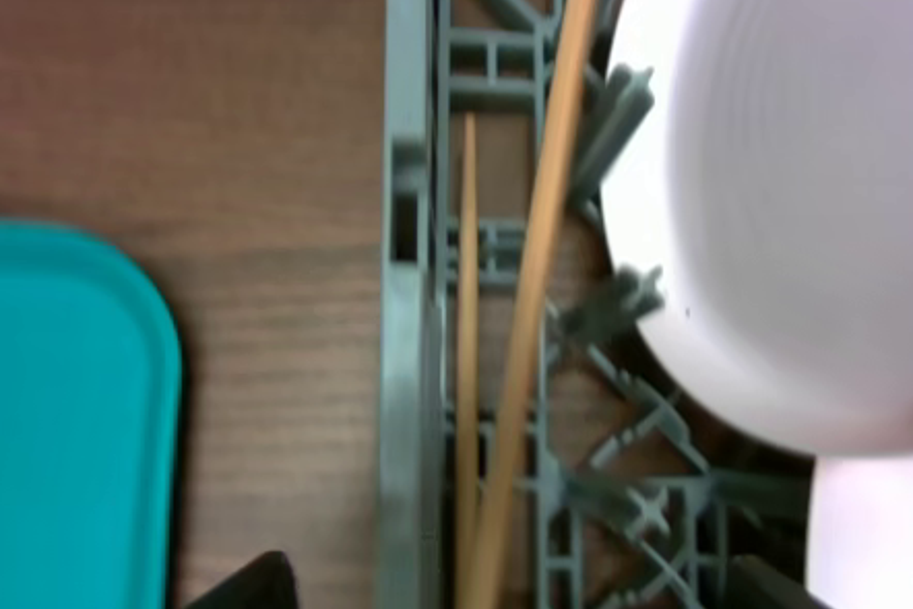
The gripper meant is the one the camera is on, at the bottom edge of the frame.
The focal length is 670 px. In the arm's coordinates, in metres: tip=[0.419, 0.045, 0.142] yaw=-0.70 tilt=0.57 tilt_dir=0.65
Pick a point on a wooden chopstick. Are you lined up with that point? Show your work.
Wooden chopstick: pixel (482, 587)
Where the gripper would land: (454, 502)
Error right in the image ≈ 0.009 m
Error up in the image ≈ -0.025 m
Image right, in the arm's axes = (cos(yaw), sin(yaw)) = (cos(-0.70), sin(-0.70)) = (0.765, -0.644)
Image up, in the arm's axes = (-sin(yaw), cos(yaw)) = (0.644, 0.765)
Move = error right × image right + error up × image up = 0.009 × (0.765, -0.644) + (-0.025) × (0.644, 0.765) = (-0.009, -0.025) m
Goal = tip + move = (0.419, 0.045) + (-0.009, -0.025) = (0.410, 0.020) m
Distance to move = √((-0.009)² + (-0.025)²) = 0.027 m
Lined up (within 0.02 m)? 0.027 ≥ 0.02, so no
